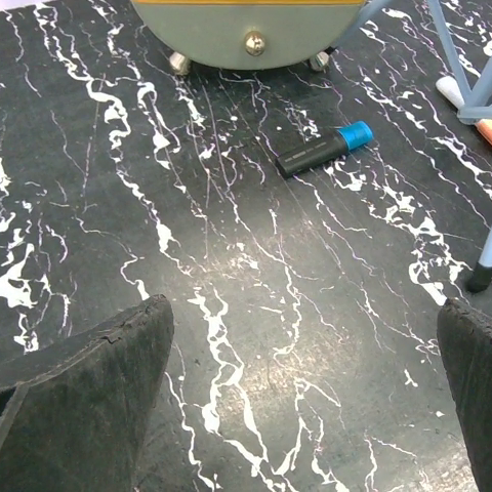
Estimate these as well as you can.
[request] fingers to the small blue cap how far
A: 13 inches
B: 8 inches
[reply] A
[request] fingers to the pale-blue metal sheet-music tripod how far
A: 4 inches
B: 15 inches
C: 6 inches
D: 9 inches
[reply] B
